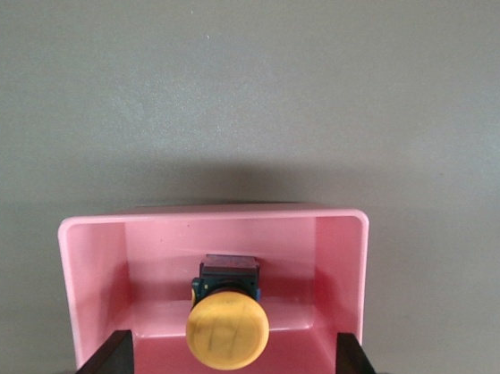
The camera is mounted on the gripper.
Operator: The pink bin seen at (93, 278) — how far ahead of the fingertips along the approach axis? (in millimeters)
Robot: 20
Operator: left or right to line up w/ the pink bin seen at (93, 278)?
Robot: left
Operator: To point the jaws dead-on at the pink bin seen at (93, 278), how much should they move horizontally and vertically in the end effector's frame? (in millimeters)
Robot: left by 76 and up by 25
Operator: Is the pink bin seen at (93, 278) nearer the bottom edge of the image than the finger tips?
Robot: no
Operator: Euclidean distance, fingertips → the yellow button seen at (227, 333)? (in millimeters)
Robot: 7
